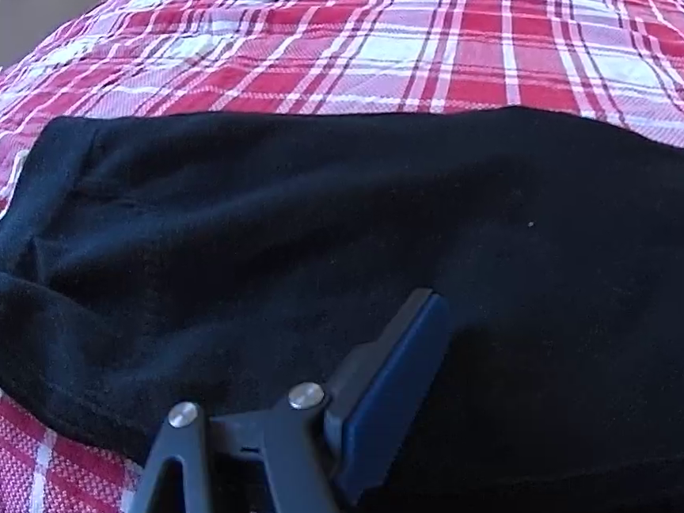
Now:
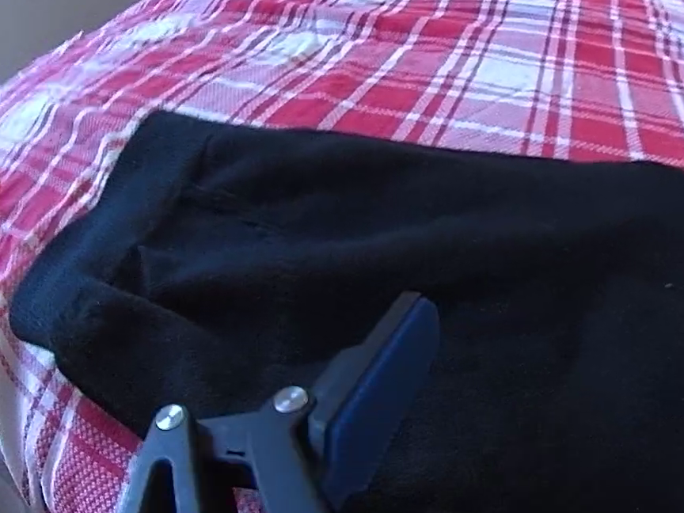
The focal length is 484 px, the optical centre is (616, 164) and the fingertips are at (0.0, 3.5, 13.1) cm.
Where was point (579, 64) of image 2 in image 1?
[465, 32]
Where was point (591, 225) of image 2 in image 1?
[445, 168]
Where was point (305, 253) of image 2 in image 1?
[172, 224]
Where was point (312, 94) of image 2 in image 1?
[201, 88]
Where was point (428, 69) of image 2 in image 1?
[314, 53]
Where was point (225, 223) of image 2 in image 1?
[109, 208]
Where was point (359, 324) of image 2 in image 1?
[222, 289]
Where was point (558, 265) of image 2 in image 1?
[409, 210]
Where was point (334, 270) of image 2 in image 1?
[196, 236]
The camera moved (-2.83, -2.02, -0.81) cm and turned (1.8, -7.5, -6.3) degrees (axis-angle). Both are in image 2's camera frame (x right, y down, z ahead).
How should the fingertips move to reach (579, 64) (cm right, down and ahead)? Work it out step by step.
Match in image 1: (465, 32)
Lens distortion: too large to triangulate
Estimated depth: about 36.1 cm
Right of the camera = (x - centre x) * depth / focal length = (579 - 616) * 36.1 / 484 = -2.8 cm
Down from the camera = (y - centre y) * depth / focal length = (64 - 164) * 36.1 / 484 = -7.5 cm
From the fingertips = (right, down, depth) - fingertips = (-2.8, -7.5, 36.1) - (0.0, 3.5, 13.1) = (-2.8, -11.0, 23.0) cm
Between the fingers? no
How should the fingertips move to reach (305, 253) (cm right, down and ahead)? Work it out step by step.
Match in image 1: (172, 224)
Lens distortion: too large to triangulate
Estimated depth: about 12.7 cm
Right of the camera: about -9.7 cm
Down from the camera: about 2.8 cm
From the fingertips = (right, down, depth) - fingertips = (-9.7, 2.8, 12.7) - (0.0, 3.5, 13.1) = (-9.7, -0.7, -0.4) cm
Between the fingers? no
